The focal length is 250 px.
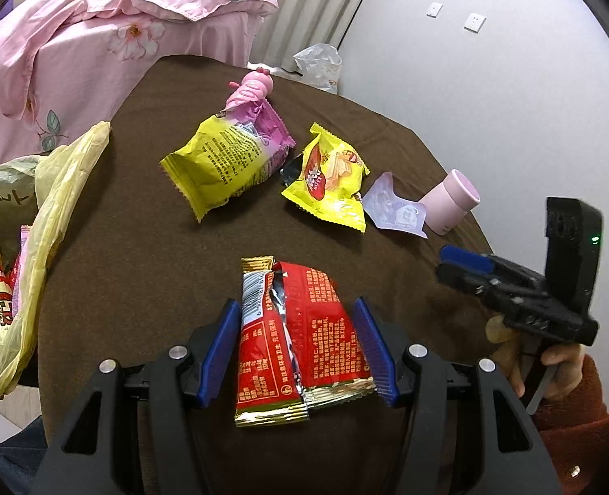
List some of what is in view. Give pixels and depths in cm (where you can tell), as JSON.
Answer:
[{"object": "pink caterpillar toy", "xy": [253, 89], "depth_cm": 22.4}, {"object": "crumpled white plastic bag", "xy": [319, 66], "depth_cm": 133.6}, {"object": "yellow trash bag", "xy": [42, 236]}, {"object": "brown table", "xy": [143, 236], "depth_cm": 12.2}, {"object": "yellow-and-pink snack bag", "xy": [228, 163], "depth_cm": 13.9}, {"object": "pink-quilted bed", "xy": [94, 44]}]

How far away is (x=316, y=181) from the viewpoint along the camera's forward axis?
0.20 metres

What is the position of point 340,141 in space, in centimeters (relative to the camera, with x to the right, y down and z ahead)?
(3.9, -11.0, 24.2)

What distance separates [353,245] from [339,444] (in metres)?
0.14

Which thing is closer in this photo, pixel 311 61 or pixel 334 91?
pixel 311 61

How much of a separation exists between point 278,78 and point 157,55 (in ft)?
0.70

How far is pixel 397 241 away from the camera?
0.730 ft

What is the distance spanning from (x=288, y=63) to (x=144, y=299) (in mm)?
2274

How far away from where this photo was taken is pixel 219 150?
134 mm

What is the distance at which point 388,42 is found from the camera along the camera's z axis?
1.01 metres

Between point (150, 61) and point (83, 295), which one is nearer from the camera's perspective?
point (83, 295)

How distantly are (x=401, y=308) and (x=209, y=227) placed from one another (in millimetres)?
150

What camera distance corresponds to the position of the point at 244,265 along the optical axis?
140mm

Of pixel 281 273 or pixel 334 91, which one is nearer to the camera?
pixel 281 273

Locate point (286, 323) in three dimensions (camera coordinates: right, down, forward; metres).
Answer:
(-0.008, 0.033, 0.106)

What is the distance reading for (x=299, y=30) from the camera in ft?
4.80

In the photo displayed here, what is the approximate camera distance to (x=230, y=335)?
0.10 meters

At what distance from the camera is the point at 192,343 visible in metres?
0.08
